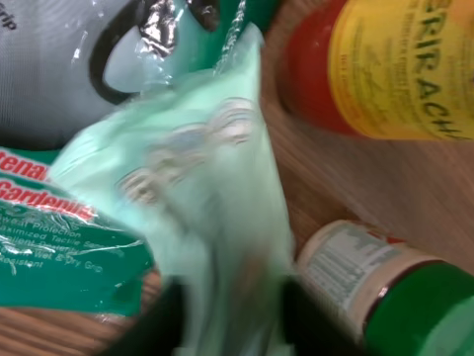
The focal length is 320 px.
Q: Suppose the green round lid located at (443, 314) and a cup placed at the exact middle of the image trade positions. Which way does the green round lid located at (443, 314) travel, right or left?
A: left
Q: Would taping a card over the left half of the image leave the bottle located at (406, 69) mostly uncovered?
A: yes
Q: If the gripper pushed the green round lid located at (443, 314) sideways away from itself, which way would the green round lid located at (443, 314) slide, right or left, from the camera's view?
A: right
